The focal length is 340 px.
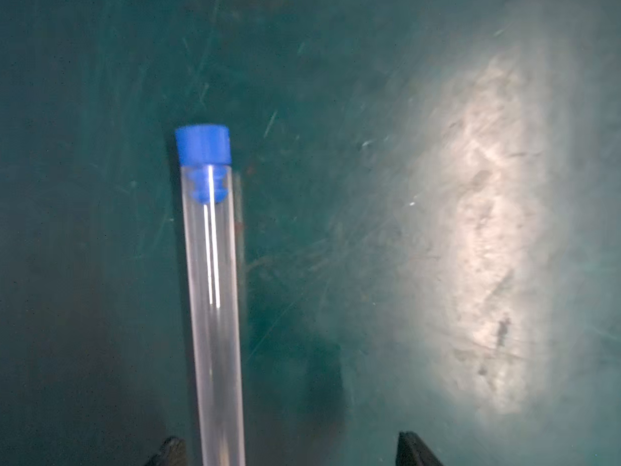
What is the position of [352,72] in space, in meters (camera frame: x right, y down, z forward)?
(0.012, -0.045, 0.105)

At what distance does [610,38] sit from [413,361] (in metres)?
0.107

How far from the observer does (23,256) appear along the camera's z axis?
10.4 cm

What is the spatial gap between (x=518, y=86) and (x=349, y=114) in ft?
0.168

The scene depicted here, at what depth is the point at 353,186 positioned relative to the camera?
0.352 ft

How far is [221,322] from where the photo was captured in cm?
10.6

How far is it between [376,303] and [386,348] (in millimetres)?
15

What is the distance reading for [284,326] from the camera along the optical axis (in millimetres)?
110

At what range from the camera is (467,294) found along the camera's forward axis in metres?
0.112

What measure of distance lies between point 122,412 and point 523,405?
13.7cm

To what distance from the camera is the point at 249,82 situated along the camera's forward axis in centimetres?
10.3

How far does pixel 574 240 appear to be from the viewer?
4.40 inches

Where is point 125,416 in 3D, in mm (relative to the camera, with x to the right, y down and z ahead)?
(-65, 60, 110)

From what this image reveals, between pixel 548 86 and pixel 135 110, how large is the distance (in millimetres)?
125

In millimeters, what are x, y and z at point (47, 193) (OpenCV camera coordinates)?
(-84, -12, 103)

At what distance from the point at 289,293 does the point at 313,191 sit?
0.032 m

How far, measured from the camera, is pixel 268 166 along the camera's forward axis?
0.346ft

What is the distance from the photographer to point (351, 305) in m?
0.110
